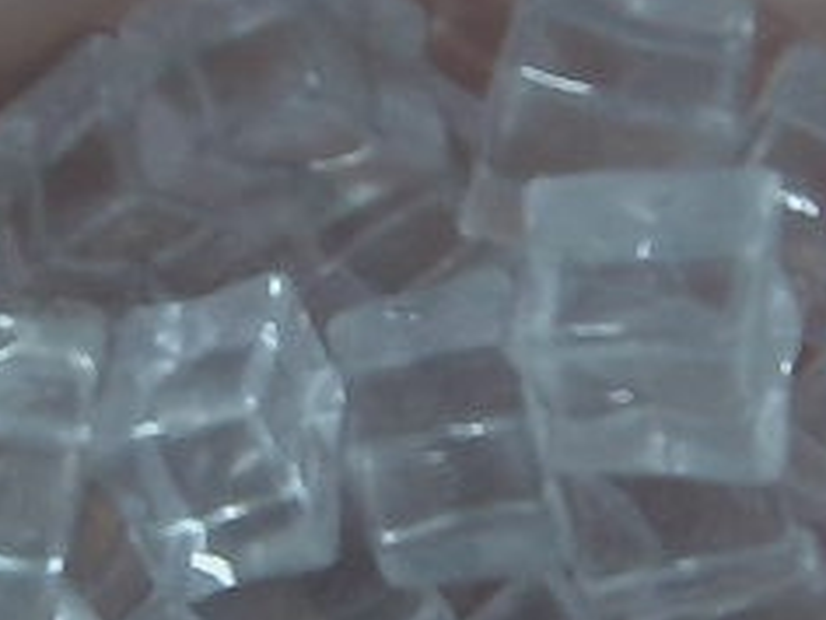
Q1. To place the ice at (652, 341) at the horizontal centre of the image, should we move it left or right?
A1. Left.

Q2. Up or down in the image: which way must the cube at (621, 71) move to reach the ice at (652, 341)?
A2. Down.

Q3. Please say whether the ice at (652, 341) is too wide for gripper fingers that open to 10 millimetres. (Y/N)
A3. Y.

